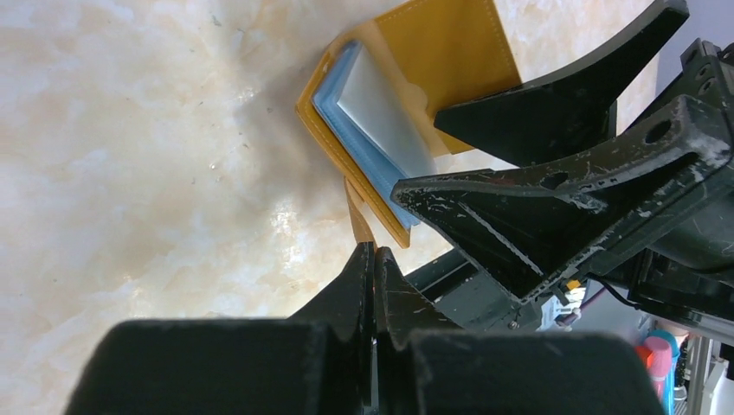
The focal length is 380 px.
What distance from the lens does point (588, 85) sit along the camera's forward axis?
181mm

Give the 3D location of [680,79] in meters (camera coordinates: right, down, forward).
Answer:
(0.116, -0.048, 0.139)

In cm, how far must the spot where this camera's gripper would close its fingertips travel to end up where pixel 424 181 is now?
4.4

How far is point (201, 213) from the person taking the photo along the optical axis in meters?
0.183

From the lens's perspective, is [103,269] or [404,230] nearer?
[103,269]

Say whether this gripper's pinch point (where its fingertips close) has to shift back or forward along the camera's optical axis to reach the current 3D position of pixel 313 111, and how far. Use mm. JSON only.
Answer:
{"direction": "forward", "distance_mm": 20}

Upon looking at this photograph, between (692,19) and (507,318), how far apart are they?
0.491 m

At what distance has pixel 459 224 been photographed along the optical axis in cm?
17.5

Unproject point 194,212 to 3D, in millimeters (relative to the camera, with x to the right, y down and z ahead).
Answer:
(-87, 2, 181)

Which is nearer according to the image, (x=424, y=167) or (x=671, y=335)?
(x=424, y=167)

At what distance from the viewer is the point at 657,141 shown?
0.106 m

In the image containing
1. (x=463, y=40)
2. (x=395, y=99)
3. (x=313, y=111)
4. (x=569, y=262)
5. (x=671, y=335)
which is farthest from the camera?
(x=671, y=335)

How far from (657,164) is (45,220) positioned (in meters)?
0.215

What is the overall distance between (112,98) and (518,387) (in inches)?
7.17

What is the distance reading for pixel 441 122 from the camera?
22.7cm

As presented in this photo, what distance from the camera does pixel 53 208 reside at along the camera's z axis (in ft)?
0.485

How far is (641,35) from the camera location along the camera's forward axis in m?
0.160

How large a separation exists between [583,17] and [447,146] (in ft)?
0.831

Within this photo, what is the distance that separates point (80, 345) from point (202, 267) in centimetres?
5.8

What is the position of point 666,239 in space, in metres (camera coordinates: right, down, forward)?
(0.117, 0.013, 0.147)

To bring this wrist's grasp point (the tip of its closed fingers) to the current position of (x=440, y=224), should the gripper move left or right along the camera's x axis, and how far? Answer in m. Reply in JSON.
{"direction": "right", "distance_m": 0.032}

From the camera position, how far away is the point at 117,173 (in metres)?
0.159

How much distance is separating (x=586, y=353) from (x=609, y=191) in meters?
0.110

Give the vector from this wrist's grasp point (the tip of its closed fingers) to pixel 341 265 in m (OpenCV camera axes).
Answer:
(-0.020, 0.018, 0.091)

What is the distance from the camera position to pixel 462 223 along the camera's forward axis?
173 mm

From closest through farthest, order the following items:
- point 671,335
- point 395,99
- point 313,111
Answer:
point 313,111 → point 395,99 → point 671,335

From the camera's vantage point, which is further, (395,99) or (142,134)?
(395,99)
